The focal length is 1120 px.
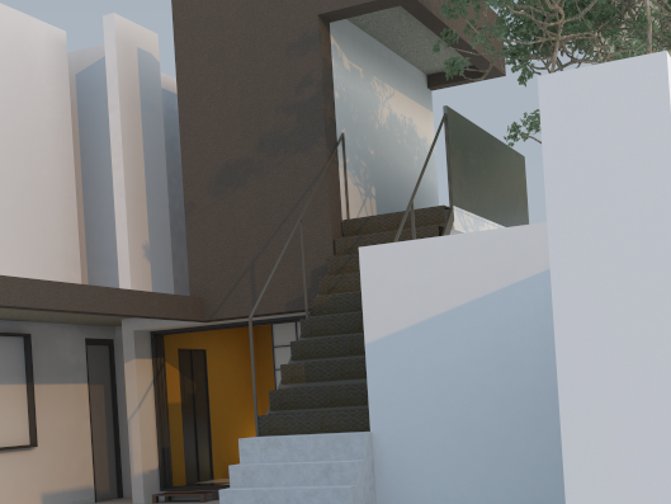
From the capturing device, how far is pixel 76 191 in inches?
571

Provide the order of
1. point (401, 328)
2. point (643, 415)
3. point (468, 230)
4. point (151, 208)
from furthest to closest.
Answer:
point (151, 208) → point (468, 230) → point (401, 328) → point (643, 415)

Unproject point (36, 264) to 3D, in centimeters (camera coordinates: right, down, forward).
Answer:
(-345, 13, 1278)

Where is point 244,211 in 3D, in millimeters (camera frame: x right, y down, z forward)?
(-988, -436, 12202)

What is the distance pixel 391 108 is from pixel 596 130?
936 centimetres

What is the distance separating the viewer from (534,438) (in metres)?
8.58

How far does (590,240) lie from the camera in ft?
14.9

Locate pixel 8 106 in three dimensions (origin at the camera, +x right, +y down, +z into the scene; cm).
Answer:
(-371, -166, 1272)

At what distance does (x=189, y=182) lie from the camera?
1251 cm

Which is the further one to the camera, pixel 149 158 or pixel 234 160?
pixel 149 158

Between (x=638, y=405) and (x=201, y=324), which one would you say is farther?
(x=201, y=324)

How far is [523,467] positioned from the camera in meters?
8.59

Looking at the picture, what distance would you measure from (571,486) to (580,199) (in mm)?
1130

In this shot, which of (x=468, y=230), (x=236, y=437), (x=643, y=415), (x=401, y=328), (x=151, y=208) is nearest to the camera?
(x=643, y=415)

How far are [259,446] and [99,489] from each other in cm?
484

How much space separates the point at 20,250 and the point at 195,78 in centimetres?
276

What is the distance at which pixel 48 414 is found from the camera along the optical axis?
12.6 meters

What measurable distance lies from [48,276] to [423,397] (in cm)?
578

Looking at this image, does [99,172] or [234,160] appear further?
[99,172]

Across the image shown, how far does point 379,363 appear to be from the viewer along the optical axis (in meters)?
9.14

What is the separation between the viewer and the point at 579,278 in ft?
14.9

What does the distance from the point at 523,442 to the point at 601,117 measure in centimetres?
450

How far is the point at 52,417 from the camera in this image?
12.7 m
